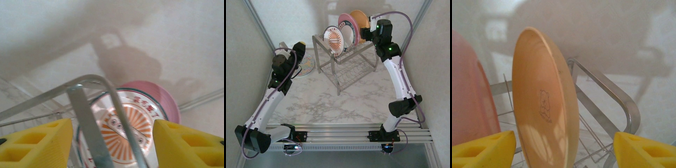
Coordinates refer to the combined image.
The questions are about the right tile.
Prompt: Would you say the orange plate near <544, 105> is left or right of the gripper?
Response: Left.

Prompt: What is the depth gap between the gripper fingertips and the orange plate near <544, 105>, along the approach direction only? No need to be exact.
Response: 9 centimetres.

